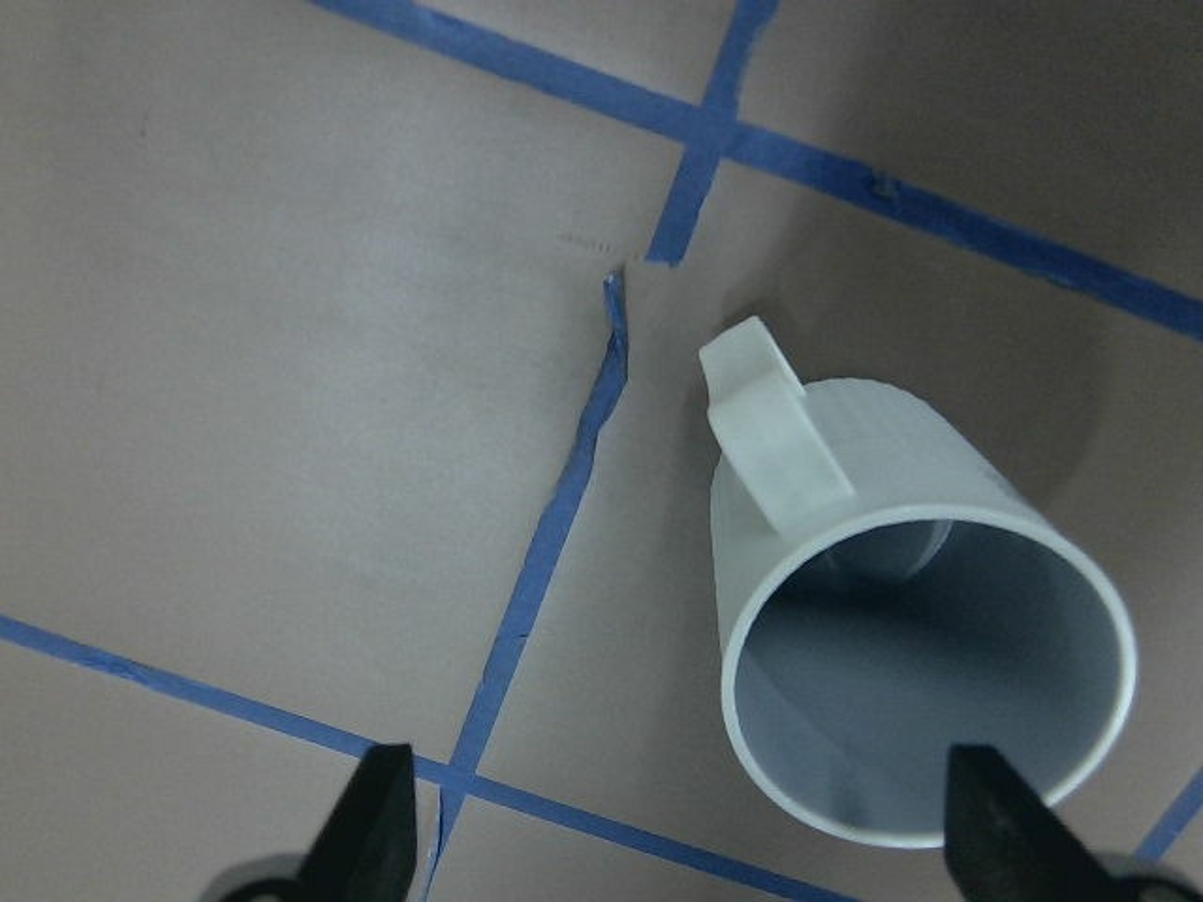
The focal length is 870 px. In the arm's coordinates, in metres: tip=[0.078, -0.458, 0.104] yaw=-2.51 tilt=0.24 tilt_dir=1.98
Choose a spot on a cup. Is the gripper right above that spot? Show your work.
Cup: pixel (908, 615)
Spot straight below the gripper: (667, 506)
Error right in the picture ≈ 0.072 m
Error up in the picture ≈ -0.028 m
Picture right, in the arm's axes = (cos(yaw), sin(yaw)) = (cos(-2.51), sin(-2.51)) = (-0.807, -0.590)
Picture up, in the arm's axes = (-sin(yaw), cos(yaw)) = (0.590, -0.807)
Move = error right × picture right + error up × picture up = 0.072 × (-0.807, -0.590) + (-0.028) × (0.590, -0.807) = (-0.075, -0.020) m
New position = tip + move = (0.078, -0.458) + (-0.075, -0.020) = (0.003, -0.478) m
Length of the move = √((-0.075)² + (-0.020)²) = 0.078 m
Lined up (within 0.02 m)? 0.078 ≥ 0.02, so no
